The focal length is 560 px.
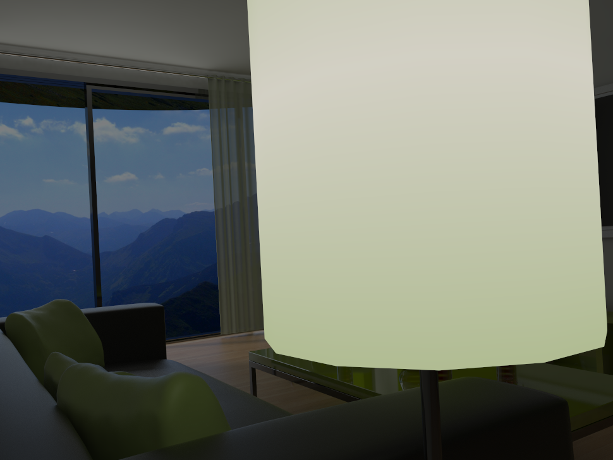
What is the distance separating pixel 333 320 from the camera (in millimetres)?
376

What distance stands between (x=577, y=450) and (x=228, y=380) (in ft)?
7.33

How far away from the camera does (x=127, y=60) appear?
16.8ft

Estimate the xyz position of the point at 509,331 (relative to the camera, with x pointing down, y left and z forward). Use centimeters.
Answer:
(6, -13, 35)

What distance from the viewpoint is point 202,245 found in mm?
11472

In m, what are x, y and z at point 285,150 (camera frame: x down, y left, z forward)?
(-0.06, 0.02, 0.41)

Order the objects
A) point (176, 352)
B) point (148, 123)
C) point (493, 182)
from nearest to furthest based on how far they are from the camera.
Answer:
point (493, 182)
point (176, 352)
point (148, 123)

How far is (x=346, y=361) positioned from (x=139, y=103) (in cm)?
1173

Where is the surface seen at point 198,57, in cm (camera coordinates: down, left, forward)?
(-158, 98, 513)

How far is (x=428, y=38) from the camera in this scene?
0.35 meters

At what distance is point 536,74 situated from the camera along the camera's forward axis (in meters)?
0.36

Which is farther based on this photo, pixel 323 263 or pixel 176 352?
pixel 176 352

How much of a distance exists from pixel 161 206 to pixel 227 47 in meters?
6.91

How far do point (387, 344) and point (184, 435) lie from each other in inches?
25.2

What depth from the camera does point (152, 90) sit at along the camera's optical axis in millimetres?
5389

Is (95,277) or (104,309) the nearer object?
(104,309)

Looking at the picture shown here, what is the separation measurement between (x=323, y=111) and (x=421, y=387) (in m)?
0.26

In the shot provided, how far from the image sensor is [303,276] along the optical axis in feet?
1.31

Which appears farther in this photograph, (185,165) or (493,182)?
(185,165)

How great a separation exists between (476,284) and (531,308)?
4 centimetres

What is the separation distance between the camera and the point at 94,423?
3.40 feet

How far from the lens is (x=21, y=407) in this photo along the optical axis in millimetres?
1107

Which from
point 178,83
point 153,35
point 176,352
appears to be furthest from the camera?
point 178,83
